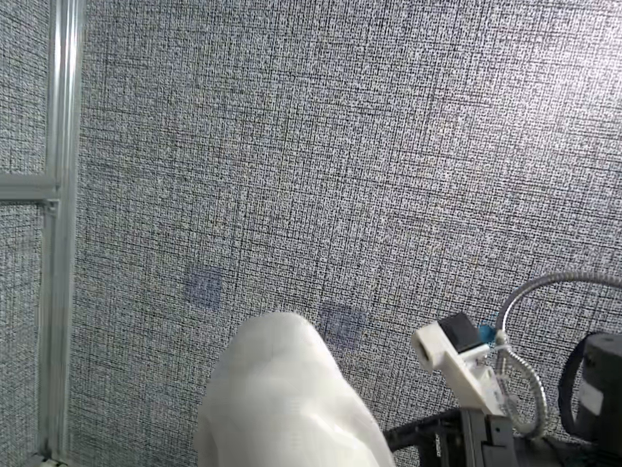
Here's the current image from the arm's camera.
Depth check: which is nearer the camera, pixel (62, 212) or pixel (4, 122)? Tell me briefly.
That would be pixel (4, 122).
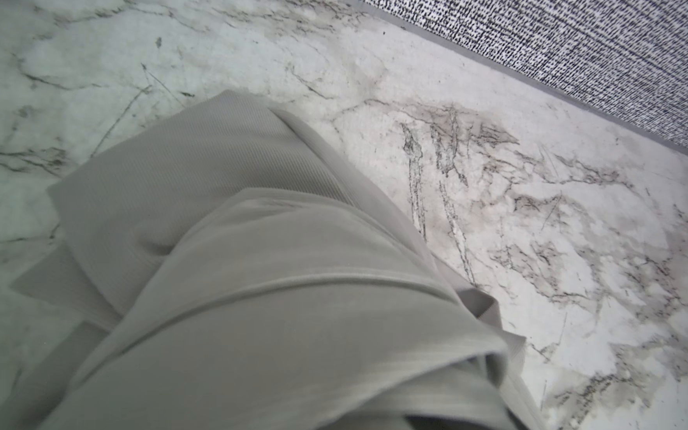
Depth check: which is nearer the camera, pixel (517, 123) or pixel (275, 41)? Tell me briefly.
That would be pixel (275, 41).
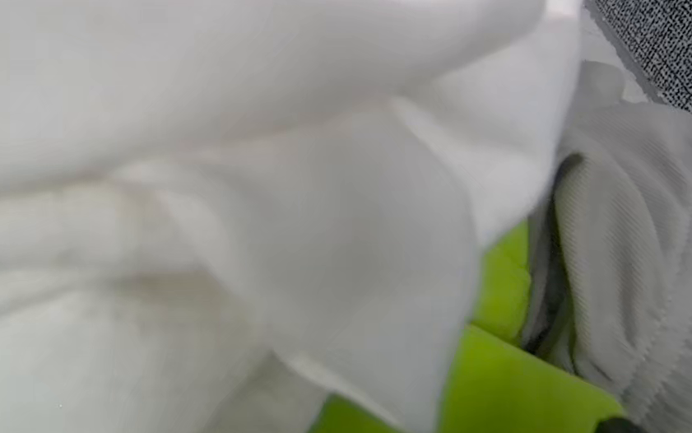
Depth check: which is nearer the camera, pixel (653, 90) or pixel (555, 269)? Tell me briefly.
That would be pixel (555, 269).
